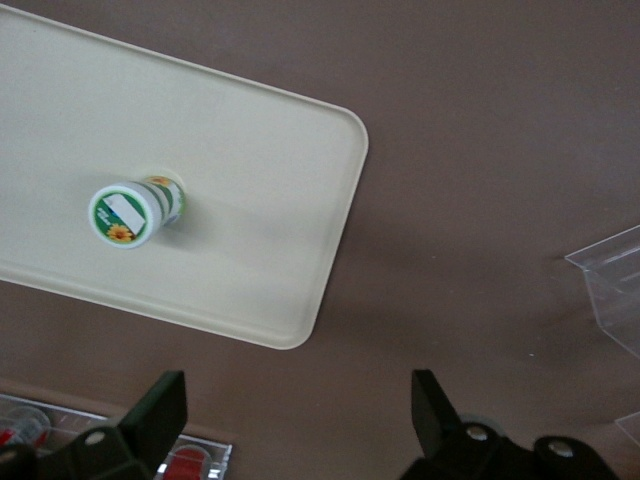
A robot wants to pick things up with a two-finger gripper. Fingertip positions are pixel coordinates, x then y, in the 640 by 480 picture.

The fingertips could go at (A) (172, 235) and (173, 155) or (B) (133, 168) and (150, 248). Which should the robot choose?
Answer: B

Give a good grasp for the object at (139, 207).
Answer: [[116, 171], [158, 247]]

